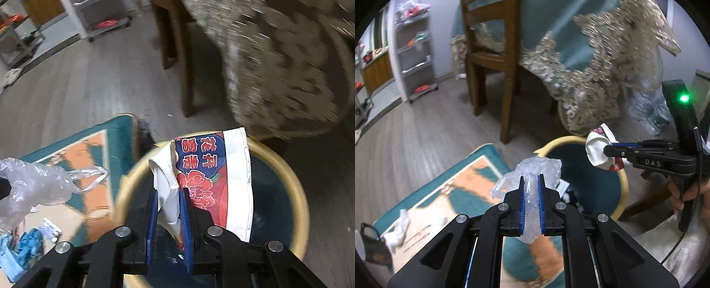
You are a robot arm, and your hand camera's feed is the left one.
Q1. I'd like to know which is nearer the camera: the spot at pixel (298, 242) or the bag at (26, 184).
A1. The bag at (26, 184).

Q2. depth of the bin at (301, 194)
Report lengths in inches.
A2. 8.3 inches.

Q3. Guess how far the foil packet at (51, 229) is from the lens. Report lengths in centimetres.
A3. 28.1 centimetres.

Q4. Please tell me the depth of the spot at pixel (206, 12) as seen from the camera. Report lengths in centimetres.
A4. 20.9 centimetres.

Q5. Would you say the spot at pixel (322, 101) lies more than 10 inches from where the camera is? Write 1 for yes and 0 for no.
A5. 0

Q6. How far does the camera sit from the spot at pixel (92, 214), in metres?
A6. 0.284 metres.

